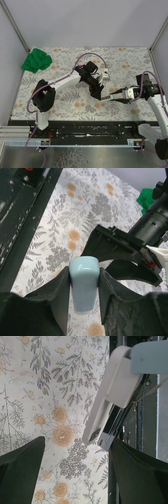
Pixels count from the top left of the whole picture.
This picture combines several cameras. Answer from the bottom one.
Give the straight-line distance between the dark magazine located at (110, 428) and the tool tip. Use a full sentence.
Distance from the claw tips to the dark magazine located at (110, 428) is estimated at 3.9 centimeters.
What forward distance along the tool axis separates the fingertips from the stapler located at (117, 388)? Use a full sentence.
Moving straight along its axis, the tool tip reaches the level of the stapler located at (117, 388) after 0.9 centimeters.
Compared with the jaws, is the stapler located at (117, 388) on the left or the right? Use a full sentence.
Relative to my fingers, the stapler located at (117, 388) is on my right.
